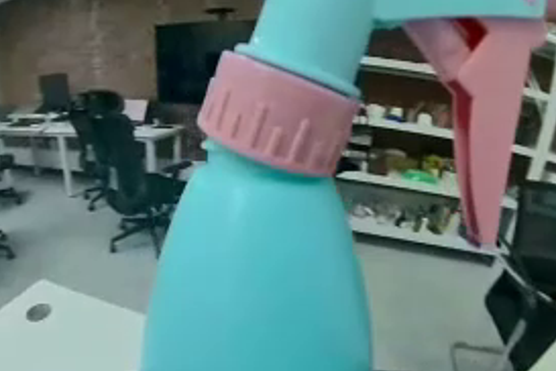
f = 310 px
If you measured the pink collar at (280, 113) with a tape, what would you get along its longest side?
About 3.1 cm.
